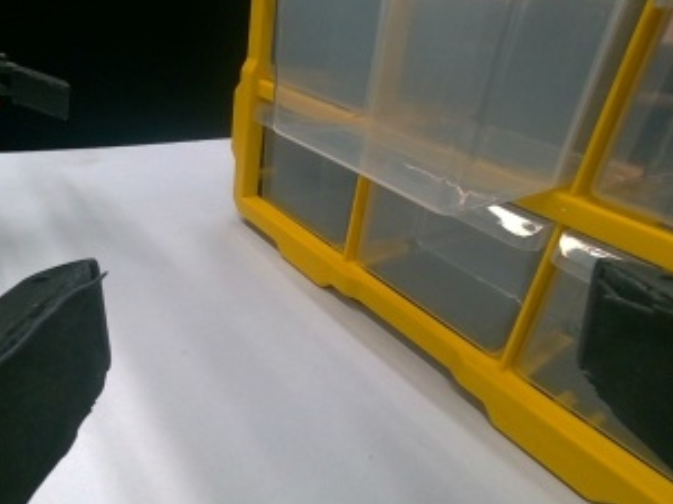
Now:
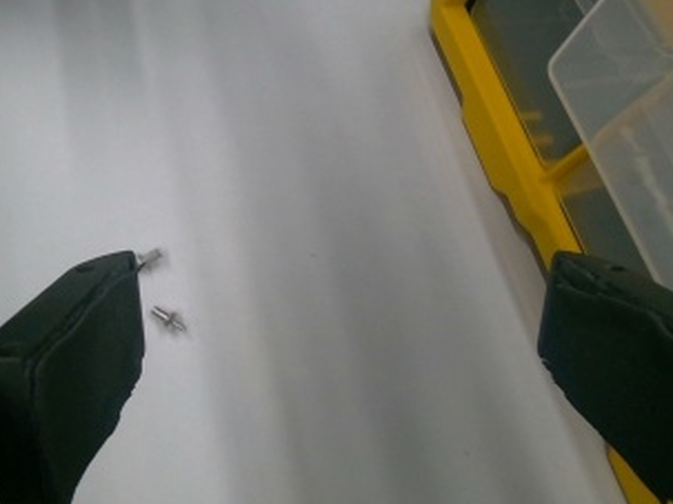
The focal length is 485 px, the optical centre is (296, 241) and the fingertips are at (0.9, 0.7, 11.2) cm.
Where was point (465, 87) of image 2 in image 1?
[276, 235]
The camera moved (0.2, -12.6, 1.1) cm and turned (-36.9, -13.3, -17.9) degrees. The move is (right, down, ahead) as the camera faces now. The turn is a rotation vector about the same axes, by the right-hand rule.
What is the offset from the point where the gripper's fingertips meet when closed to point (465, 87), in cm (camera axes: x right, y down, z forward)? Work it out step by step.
Same point in image 1: (276, 235)
Lens distortion: small
Without the rotation = (276, 235) rotated by (36.9, 13.3, 17.9) degrees = (466, -119)
Shift in y = -119 - 87 = -206 px
Pixels from centre = -119 - 241 = -360 px
Depth = (focal length * move down - pixels from centre * move ahead) / shift = (485 * (-12.6) - (-360) * 1.1) / (-206) = (-6111 - (-396)) / (-206) = -5715 / (-206) = 27.7 cm
Right of the camera = (x - centre x) * depth / focal length = (465 - 296) * 27.7 / 485 = 9.7 cm
Down from the camera = (y - centre y) * depth / focal length = (87 - 241) * 27.7 / 485 = -8.8 cm
From the fingertips = (right, down, depth) - fingertips = (9.7, -8.8, 27.7) - (0.9, 0.7, 11.2) = (8.8, -9.5, 16.5) cm
Is that point where the fingertips would close? no
